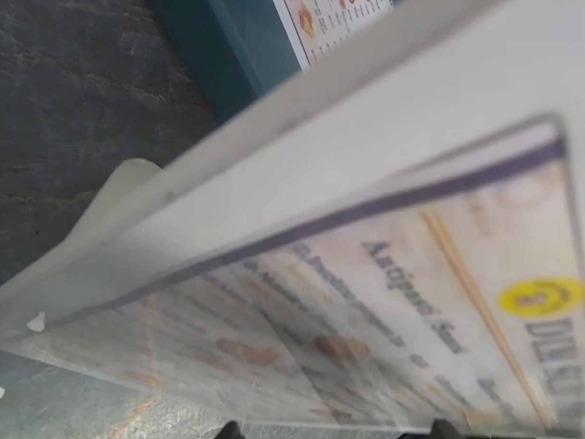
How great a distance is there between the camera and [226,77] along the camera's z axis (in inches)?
7.32

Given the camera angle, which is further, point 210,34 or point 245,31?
point 245,31

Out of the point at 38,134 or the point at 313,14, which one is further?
the point at 313,14

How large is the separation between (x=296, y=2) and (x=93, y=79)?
6.99 inches

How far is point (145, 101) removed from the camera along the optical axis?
0.207 m

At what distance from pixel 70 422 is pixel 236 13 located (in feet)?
0.844

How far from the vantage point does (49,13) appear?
0.180 m

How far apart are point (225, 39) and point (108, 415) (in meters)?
0.193

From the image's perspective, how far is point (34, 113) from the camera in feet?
0.567

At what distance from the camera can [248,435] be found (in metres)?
0.236

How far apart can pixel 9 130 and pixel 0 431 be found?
4.98 inches

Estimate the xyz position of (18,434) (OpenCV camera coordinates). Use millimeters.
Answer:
(-124, 93, 160)

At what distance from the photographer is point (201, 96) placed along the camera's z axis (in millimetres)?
229

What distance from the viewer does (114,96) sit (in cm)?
19.6

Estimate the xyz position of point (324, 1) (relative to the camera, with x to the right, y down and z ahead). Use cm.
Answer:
(3.2, -19.0, 30.9)

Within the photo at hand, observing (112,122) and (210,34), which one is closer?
(210,34)

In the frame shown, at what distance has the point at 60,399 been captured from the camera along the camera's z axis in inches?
6.70

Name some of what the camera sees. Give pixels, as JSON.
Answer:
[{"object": "holder", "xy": [426, 123]}]
